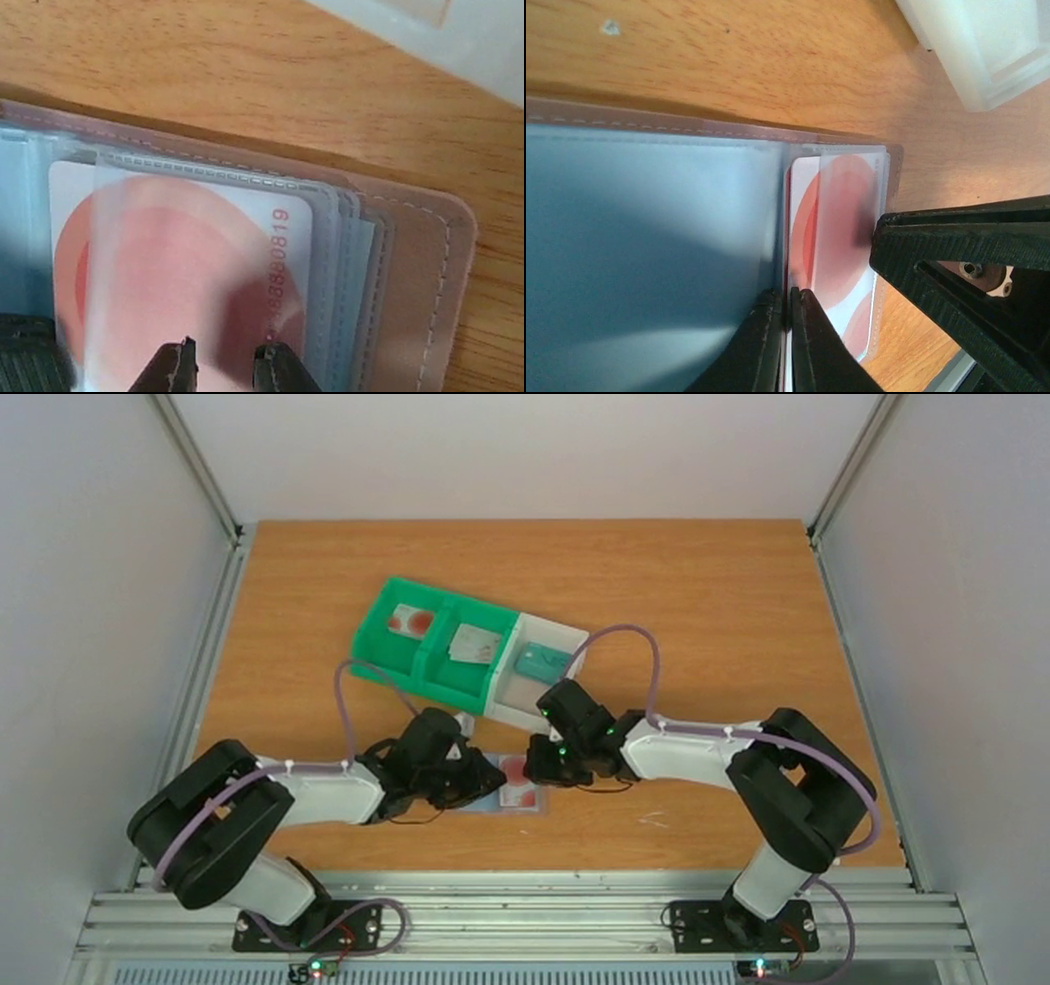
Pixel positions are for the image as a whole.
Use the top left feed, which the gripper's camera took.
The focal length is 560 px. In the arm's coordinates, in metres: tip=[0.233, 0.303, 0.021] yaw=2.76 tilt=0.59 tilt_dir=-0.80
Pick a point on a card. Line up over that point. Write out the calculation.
Card: at (183, 249)
Where the gripper would land: (241, 358)
Offset right in the picture ≈ -0.012 m
Offset up in the picture ≈ 0.018 m
Picture right, in the arm's axes = (cos(yaw), sin(yaw)) = (cos(2.76), sin(2.76)) = (-0.928, 0.372)
Picture up, in the arm's axes = (-sin(yaw), cos(yaw)) = (-0.372, -0.928)
Move = offset right * picture right + offset up * picture up = -0.012 * (-0.928, 0.372) + 0.018 * (-0.372, -0.928) = (0.004, -0.021) m
Goal = tip + move = (0.233, 0.303) + (0.004, -0.021) = (0.237, 0.282) m
Length of the move = sqrt(0.004^2 + (-0.021)^2) = 0.021 m
Lined up before moving (within 0.02 m)? 0.021 >= 0.02, so no
